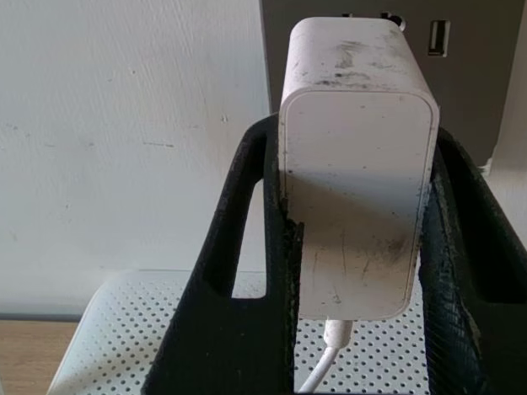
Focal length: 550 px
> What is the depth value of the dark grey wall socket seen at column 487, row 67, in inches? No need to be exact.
8 in
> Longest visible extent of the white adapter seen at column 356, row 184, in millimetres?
71 mm
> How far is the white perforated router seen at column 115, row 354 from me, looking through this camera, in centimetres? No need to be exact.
24 cm
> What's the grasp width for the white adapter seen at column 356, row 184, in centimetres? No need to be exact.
3 cm
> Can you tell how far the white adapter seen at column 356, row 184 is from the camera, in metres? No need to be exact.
0.11 m
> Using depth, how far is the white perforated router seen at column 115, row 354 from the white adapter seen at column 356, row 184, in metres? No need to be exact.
0.18 m
